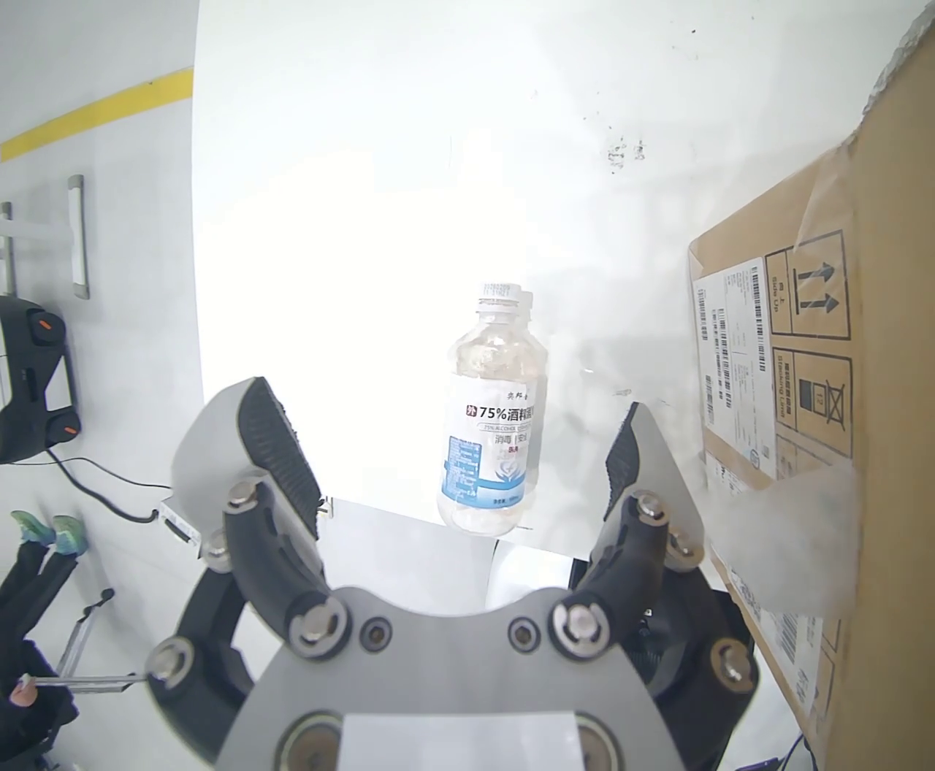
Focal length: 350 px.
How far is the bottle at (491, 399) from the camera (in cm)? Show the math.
True span: about 17.6 cm
Opposite edges: (478, 534), (503, 283)
Apparent span = sqrt((503 - 478)^2 + (534 - 283)^2) = 252 px
Depth = focal length * true span / apparent span = 350 * 17.6 / 252 = 24.4 cm
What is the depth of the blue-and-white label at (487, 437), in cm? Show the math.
True span: about 8.8 cm
Opposite edges: (481, 507), (493, 380)
Apparent span = sqrt((493 - 481)^2 + (507 - 380)^2) = 128 px
Depth = focal length * true span / apparent span = 350 * 8.8 / 128 = 24.1 cm
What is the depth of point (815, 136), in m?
0.197
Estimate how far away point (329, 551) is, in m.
1.152
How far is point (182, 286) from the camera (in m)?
1.156
